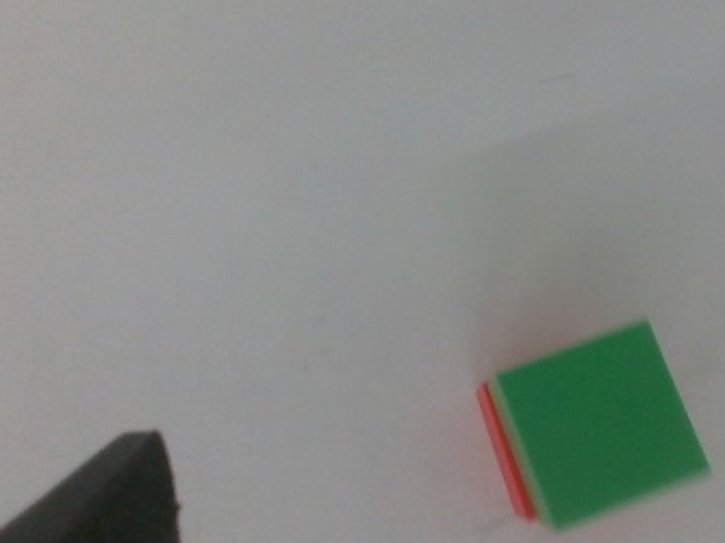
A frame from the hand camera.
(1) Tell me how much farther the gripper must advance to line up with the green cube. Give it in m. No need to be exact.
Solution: The fingertips would draw level with the green cube after a forward move of 0.14 m.
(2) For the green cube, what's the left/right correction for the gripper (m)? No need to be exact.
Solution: The off-center distance of the green cube from the gripper centerline is 0.04 m to the right.
